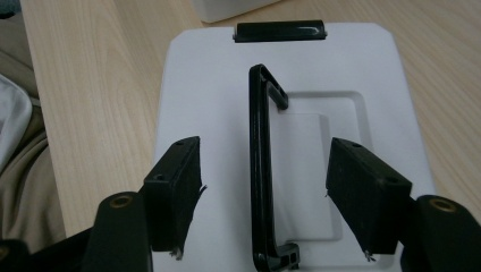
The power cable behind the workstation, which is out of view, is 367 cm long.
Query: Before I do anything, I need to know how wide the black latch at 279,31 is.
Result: Looks like 1.5 centimetres.
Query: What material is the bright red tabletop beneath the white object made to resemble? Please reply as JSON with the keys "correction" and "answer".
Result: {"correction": "The tabletop is not bright red; it is a light tan colour.", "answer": "wood"}
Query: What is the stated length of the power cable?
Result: 367 cm
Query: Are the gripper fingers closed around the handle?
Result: No, they are open.
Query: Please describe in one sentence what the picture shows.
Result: A white lid-like object with a black handle and a black latch rests on a light wood-grain table, with two black gripper fingers positioned on either side of the handle.
